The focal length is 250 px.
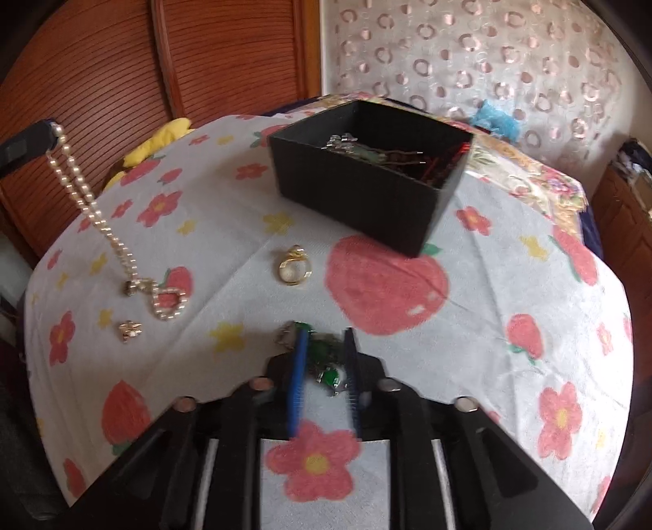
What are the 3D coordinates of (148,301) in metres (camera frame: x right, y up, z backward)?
(-0.127, -0.019, -0.148)

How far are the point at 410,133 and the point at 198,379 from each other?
26.2cm

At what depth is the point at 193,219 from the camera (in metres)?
0.196

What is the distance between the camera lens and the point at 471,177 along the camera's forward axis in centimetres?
22.3

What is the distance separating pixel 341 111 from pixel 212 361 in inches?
9.26

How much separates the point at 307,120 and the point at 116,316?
0.218 m

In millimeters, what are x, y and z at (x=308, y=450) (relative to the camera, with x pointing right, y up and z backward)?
(-8, -83, -97)

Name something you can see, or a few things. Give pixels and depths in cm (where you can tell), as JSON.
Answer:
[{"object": "black box", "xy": [368, 183], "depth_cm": 13.9}, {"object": "wooden wardrobe", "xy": [122, 61]}, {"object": "small gold earring", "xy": [129, 330], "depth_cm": 12.7}, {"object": "pearl necklace", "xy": [102, 228]}, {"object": "gold ring", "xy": [294, 268]}]

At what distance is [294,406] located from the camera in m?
0.072

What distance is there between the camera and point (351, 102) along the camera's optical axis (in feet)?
0.685

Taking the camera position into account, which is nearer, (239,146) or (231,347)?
(231,347)

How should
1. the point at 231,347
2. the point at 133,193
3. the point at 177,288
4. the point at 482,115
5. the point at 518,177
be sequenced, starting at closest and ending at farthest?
the point at 231,347 < the point at 177,288 < the point at 133,193 < the point at 518,177 < the point at 482,115

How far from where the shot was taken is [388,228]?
155 mm

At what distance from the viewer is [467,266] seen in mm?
156

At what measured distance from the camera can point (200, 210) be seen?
0.202 metres

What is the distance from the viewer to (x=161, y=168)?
0.889ft

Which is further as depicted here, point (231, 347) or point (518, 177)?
point (518, 177)

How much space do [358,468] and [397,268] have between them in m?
0.119
